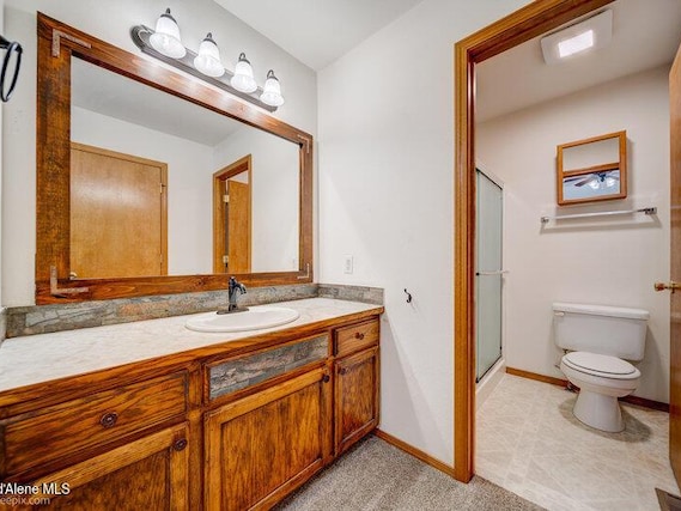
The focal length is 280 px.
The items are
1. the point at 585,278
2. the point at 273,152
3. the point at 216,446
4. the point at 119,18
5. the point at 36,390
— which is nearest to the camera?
the point at 36,390

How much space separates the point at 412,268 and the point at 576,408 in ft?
5.13

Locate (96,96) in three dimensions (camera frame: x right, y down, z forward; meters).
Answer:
(-1.01, -0.66, 1.14)

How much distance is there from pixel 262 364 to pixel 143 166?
3.49 ft

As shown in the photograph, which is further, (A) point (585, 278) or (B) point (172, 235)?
(A) point (585, 278)

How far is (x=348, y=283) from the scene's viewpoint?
1892 millimetres

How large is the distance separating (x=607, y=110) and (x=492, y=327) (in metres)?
1.90

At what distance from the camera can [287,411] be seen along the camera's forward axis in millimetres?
1197

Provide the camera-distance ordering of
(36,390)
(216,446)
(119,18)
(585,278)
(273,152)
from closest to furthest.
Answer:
(36,390) → (216,446) → (119,18) → (273,152) → (585,278)

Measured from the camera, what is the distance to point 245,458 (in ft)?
3.43

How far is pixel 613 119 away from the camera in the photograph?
222 centimetres

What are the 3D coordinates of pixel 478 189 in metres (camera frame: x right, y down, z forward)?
(1.02, -0.49, 2.13)

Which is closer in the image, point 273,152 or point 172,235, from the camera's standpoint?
point 172,235

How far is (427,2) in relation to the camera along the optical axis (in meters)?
1.52

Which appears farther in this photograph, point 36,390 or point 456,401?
point 456,401

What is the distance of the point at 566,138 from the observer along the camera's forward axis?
7.90 feet

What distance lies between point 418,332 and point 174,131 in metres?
1.65

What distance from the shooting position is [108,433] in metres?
0.74

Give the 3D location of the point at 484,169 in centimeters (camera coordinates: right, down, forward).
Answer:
(110, -67, 221)

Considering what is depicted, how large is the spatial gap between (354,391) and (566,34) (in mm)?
2425

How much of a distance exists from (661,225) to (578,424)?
58.9 inches

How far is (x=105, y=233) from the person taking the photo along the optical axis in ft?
3.83

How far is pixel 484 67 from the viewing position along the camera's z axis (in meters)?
2.04
